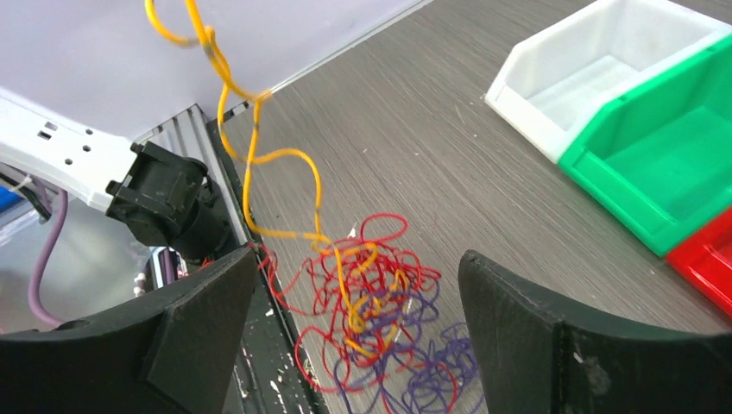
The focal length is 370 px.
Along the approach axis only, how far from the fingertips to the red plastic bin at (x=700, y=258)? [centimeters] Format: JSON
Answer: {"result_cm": 6.6}
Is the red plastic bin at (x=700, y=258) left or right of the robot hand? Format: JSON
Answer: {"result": "right"}
